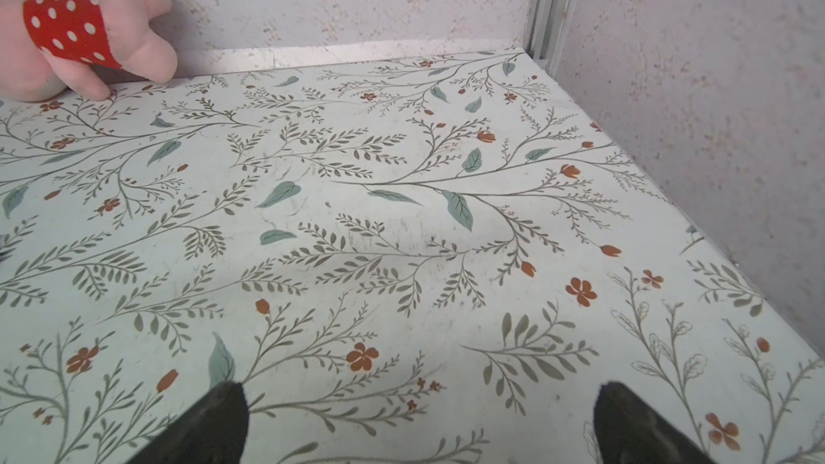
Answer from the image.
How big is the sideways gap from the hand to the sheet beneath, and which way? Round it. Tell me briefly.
Roughly 2 centimetres left.

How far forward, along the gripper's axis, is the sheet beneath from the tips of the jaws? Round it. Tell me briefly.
I'd say 14 centimetres.

